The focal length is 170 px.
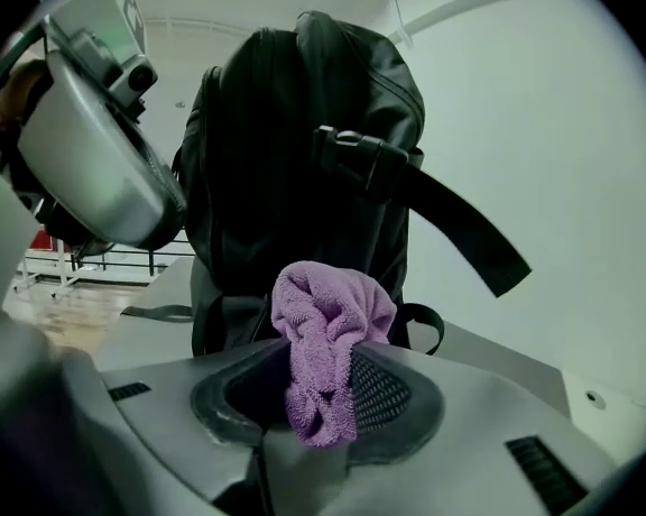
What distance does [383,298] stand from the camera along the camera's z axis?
109mm

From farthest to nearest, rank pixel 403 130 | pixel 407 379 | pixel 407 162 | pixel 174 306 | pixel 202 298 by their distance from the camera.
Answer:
pixel 174 306
pixel 202 298
pixel 403 130
pixel 407 162
pixel 407 379

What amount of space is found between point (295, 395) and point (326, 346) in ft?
0.118

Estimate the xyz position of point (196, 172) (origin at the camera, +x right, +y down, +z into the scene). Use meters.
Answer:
(-0.100, -0.069, 0.107)

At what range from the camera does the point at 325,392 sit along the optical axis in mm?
73

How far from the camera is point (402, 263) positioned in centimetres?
17.7

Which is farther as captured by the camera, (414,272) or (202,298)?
(414,272)

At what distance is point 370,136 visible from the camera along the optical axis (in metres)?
0.112

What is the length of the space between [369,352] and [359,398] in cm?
2.9

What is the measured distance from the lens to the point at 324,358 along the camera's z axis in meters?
0.082

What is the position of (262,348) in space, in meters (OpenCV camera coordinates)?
(-0.031, 0.047, 0.080)

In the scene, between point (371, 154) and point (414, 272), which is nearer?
point (371, 154)

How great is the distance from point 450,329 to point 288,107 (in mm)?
579

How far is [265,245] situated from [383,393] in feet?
0.376

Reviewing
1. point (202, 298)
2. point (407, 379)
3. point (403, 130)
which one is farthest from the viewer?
point (202, 298)

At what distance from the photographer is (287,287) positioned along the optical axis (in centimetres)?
10.6

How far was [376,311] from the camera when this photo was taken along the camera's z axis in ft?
0.350

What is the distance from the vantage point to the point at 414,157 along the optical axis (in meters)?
0.109

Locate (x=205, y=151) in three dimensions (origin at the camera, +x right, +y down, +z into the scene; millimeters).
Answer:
(-87, -80, 98)

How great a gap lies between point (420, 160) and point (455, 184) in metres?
0.491

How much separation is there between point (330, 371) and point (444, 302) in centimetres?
54.1

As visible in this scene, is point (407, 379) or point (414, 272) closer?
point (407, 379)

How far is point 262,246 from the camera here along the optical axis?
0.121 metres
